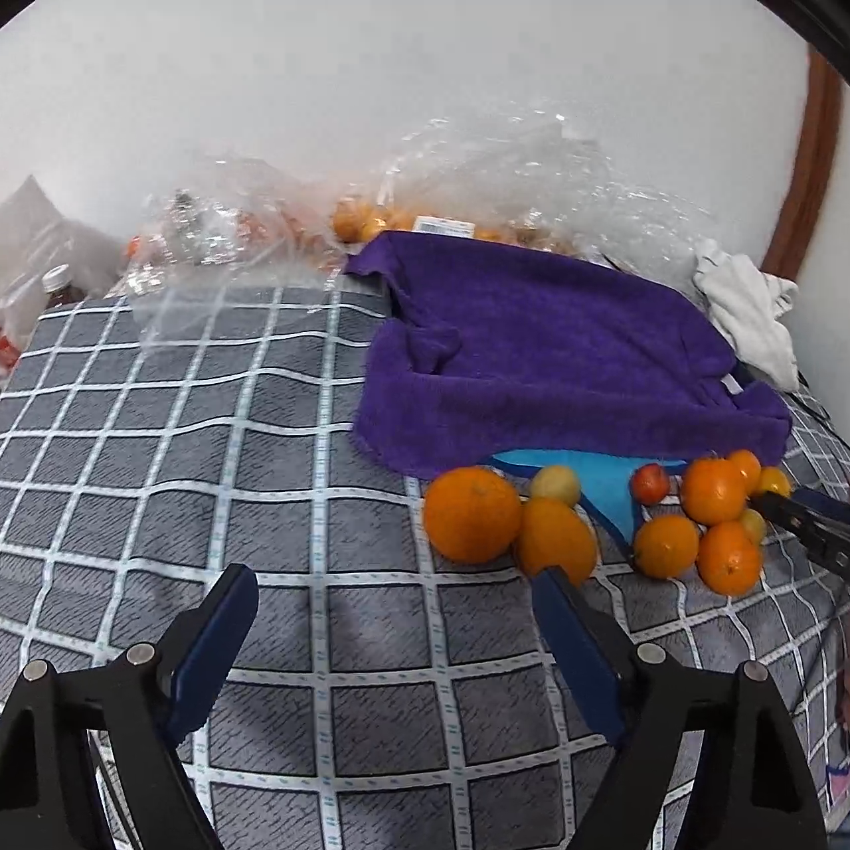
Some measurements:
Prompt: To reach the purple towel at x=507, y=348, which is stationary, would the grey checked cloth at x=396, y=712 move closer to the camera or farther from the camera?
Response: farther

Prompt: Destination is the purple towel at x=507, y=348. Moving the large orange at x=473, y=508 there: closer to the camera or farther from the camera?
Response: farther

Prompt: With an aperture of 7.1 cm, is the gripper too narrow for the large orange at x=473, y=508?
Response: no

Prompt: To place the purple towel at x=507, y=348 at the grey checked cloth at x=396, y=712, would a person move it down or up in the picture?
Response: down

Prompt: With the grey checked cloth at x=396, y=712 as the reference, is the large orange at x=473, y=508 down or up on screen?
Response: up

